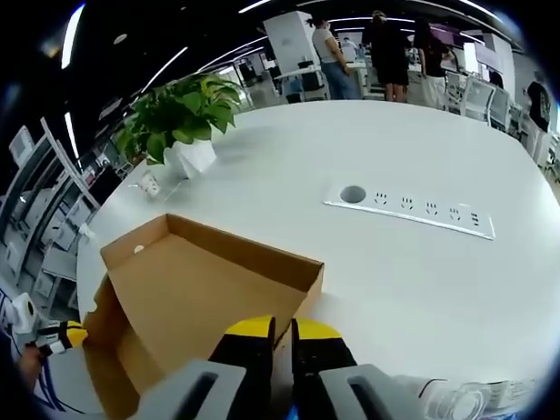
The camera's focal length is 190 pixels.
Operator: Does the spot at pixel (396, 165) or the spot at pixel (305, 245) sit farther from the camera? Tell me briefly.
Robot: The spot at pixel (396, 165) is further away.
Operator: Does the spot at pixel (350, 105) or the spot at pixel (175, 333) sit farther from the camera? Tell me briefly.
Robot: The spot at pixel (350, 105) is further away.
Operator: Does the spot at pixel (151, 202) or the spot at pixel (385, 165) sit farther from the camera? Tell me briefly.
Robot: The spot at pixel (151, 202) is further away.
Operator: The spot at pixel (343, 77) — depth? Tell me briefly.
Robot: 74.5 in.
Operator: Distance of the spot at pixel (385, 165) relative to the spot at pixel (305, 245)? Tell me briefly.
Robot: They're about 8.8 in apart.
